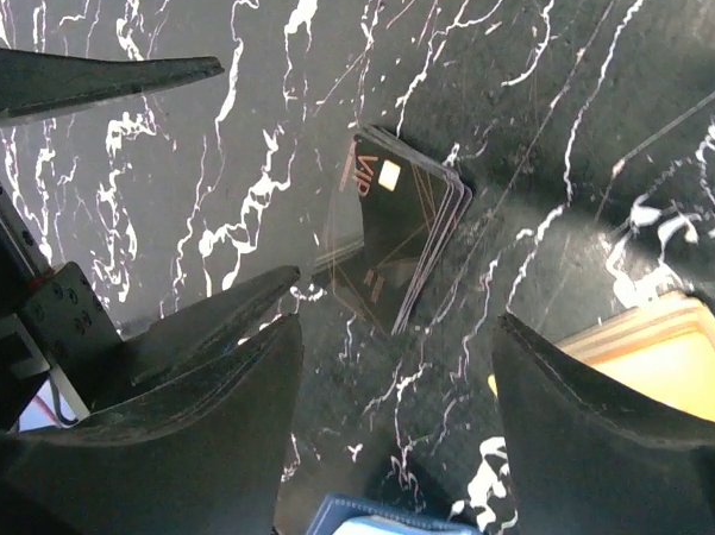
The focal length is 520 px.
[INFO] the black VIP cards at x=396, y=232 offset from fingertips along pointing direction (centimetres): 7.5
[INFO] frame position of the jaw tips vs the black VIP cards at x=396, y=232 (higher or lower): lower
